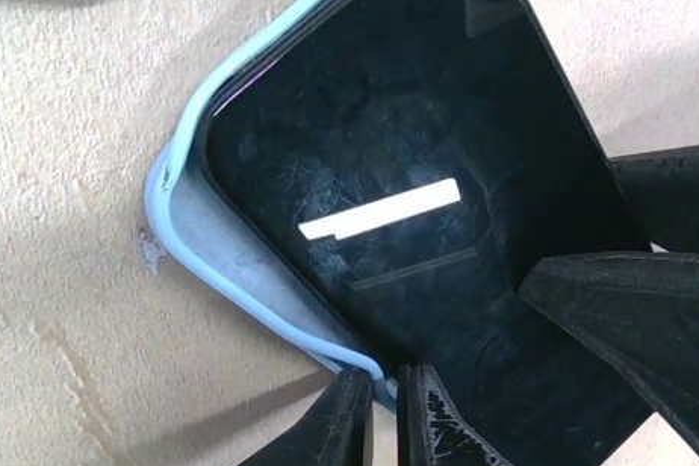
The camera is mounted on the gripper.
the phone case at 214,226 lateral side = left
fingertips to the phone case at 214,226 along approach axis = 1 cm
